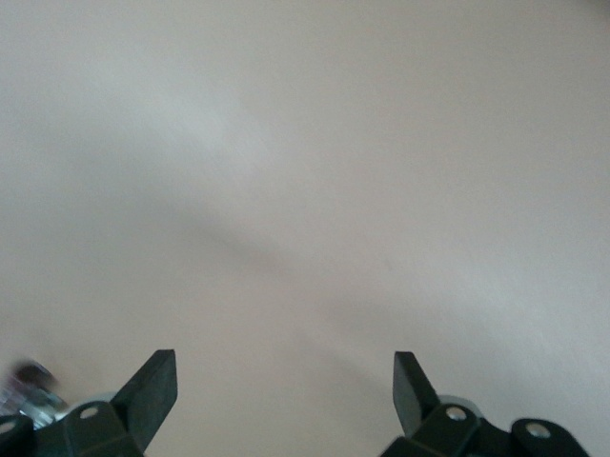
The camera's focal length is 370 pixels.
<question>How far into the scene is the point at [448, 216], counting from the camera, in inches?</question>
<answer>The point at [448, 216] sits about 12.8 in away.</answer>
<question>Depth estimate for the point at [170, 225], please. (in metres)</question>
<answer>Close to 0.344 m.</answer>
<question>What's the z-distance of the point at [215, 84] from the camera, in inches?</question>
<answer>Roughly 13.4 in from the viewpoint.</answer>
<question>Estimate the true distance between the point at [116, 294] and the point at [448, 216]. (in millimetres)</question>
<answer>Looks like 314 mm.</answer>
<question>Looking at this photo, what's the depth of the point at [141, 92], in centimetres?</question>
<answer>Its depth is about 34.5 cm.</answer>
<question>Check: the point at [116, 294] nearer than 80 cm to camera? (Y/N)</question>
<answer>Y</answer>
